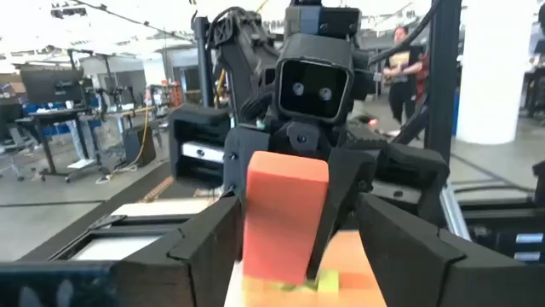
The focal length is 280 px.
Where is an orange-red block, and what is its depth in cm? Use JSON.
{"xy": [288, 178], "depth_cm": 10.2}
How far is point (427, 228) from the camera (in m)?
0.074
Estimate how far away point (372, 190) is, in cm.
18.3
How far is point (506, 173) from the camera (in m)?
2.914
